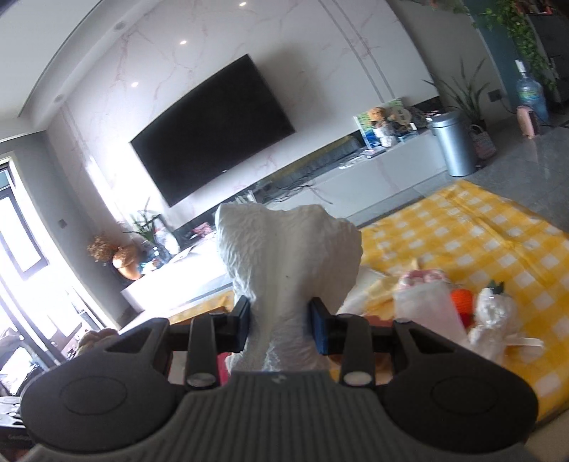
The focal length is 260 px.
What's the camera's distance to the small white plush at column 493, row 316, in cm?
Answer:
roughly 22.6 cm
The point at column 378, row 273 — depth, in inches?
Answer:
roughly 20.0 in
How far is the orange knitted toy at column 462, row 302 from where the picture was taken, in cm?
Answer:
roughly 29.0 cm
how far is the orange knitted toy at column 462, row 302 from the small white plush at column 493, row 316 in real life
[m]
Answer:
roughly 0.064 m
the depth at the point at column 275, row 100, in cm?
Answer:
roughly 170.6 cm
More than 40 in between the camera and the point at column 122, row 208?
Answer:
yes
